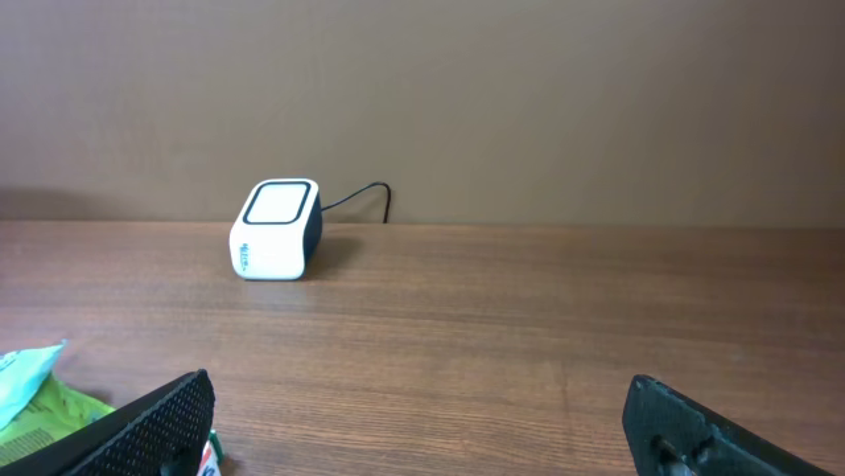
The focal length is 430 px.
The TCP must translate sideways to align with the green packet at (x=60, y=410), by 26.0 cm left.
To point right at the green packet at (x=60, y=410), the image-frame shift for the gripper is down.
